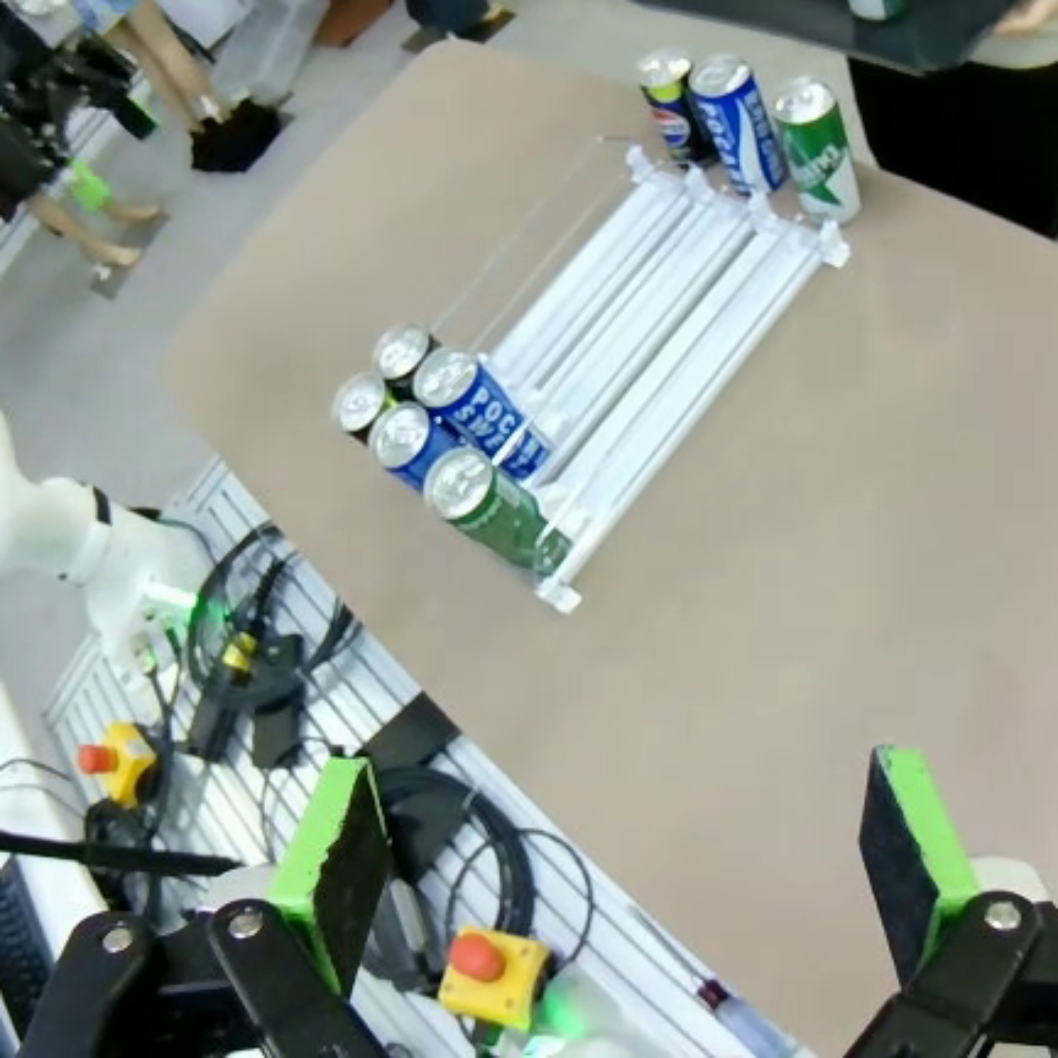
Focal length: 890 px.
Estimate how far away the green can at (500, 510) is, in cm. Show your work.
True span: about 4.9 cm
Opposite edges: (476, 540), (521, 485)
Span in pixels = sqrt((521 - 476)^2 + (540 - 485)^2) = 71 px
Depth = focal length * true span / span in pixels = 890 * 4.9 / 71 = 61.4 cm
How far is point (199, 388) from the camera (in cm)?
97.6
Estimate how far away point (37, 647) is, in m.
2.326
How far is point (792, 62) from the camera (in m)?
2.052
